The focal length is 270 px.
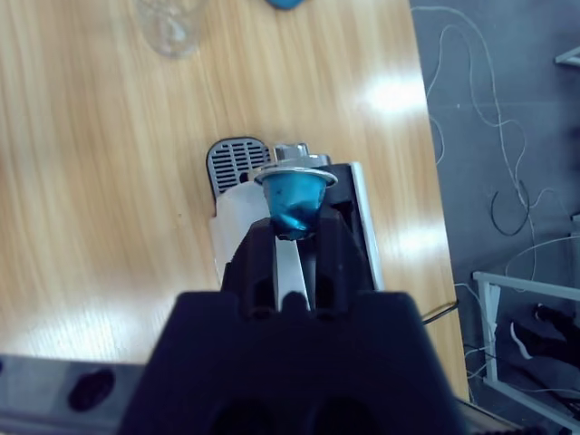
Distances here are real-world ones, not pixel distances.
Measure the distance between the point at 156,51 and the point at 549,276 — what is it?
272.4cm

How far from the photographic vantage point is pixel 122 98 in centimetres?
30.8

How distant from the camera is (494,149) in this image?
67.63 inches

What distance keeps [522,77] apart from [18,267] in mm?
2674

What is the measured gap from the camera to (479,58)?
1.66 m

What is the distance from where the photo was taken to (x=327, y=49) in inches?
16.11

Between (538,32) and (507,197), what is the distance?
1360 millimetres

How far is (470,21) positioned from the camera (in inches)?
64.14

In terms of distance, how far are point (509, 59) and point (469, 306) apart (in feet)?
5.52

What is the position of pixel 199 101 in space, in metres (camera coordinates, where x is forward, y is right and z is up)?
(0.341, -0.123, 0.162)

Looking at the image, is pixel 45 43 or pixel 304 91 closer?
pixel 45 43

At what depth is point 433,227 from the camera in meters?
0.50

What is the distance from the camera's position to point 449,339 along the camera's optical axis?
0.52m

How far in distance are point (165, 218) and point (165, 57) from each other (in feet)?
0.65

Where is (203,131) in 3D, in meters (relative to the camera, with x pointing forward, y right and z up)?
(0.343, -0.119, 0.125)

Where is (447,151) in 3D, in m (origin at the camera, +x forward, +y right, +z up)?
(1.557, 0.871, 0.452)

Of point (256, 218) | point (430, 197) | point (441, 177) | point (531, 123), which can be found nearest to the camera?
point (256, 218)

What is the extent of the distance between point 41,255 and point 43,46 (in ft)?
0.74

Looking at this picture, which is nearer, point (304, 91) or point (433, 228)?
point (304, 91)

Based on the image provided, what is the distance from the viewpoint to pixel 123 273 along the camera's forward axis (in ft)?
1.02

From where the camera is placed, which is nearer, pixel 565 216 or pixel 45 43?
pixel 45 43

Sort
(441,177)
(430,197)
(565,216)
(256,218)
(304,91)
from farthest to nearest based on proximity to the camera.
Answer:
(565,216), (441,177), (430,197), (304,91), (256,218)

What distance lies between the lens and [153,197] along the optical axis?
1.056 feet
